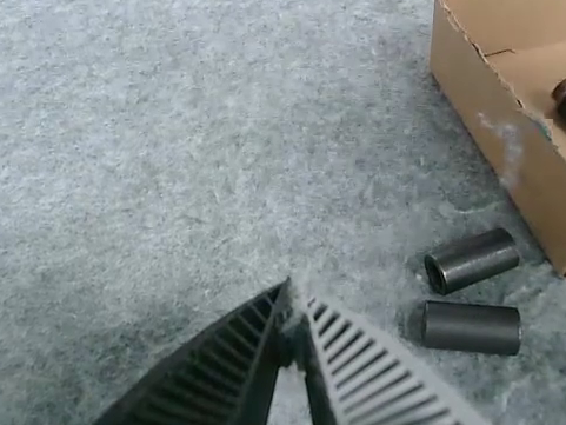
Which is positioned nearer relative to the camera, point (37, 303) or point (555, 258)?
point (555, 258)

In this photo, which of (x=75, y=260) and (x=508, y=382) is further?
(x=75, y=260)

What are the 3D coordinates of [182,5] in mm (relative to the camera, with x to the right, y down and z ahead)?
(-68, -141, 370)

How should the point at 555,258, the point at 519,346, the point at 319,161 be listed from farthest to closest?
1. the point at 319,161
2. the point at 555,258
3. the point at 519,346

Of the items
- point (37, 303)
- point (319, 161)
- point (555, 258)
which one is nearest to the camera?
point (555, 258)

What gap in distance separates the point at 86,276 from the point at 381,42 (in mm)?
212

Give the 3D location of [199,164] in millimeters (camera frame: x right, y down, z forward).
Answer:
(-42, -25, 274)

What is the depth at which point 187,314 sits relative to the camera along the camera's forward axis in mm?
220

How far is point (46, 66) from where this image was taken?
34.3cm

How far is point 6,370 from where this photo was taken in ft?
0.714

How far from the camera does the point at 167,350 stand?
212mm

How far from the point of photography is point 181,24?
35.6 centimetres

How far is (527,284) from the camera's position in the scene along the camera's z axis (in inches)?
8.28

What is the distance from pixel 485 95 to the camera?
0.234 meters

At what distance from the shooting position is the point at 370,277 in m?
0.220

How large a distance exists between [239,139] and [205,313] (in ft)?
0.333

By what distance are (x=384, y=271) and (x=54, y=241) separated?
0.152m

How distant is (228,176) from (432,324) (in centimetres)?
12.5

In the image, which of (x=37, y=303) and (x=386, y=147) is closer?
(x=37, y=303)

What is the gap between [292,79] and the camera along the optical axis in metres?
0.308

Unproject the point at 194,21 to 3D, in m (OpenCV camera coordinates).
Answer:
(-0.058, -0.125, 0.355)

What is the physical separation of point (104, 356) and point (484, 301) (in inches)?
5.98

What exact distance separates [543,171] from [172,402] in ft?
0.552
